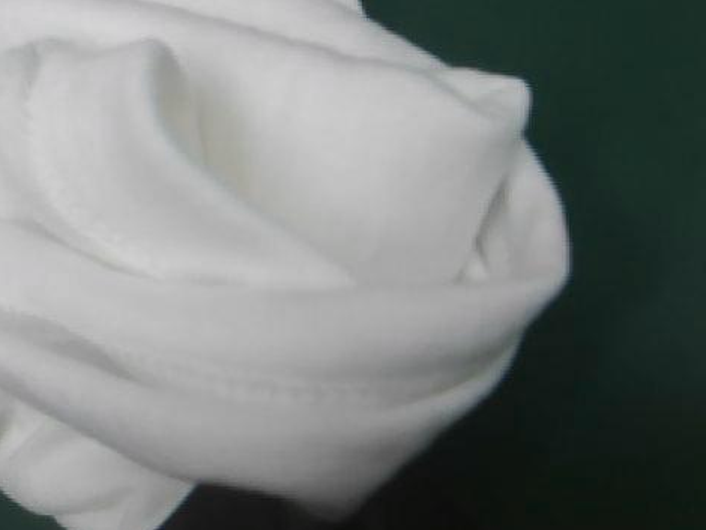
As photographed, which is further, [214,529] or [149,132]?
[149,132]

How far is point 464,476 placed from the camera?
0.116m

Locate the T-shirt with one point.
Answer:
(205, 224)

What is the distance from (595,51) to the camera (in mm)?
103

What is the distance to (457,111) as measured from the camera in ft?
0.342

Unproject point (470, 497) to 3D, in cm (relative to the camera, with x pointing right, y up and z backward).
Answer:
(1.8, -3.5, -11.5)

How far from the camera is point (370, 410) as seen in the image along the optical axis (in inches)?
3.91

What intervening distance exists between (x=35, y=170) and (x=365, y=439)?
6.2 centimetres

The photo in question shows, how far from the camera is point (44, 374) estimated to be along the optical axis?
0.101 metres

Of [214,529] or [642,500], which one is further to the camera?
[642,500]

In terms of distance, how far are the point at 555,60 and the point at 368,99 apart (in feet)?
0.087

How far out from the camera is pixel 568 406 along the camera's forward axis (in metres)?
0.106

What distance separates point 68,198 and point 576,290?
0.073 meters

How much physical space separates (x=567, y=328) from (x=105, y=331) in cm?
6.4

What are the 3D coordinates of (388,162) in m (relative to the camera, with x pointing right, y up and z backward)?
(0.005, 0.015, -0.107)

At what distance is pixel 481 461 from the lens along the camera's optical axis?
0.374 feet

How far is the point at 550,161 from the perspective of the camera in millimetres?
107

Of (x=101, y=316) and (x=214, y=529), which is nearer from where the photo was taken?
(x=214, y=529)
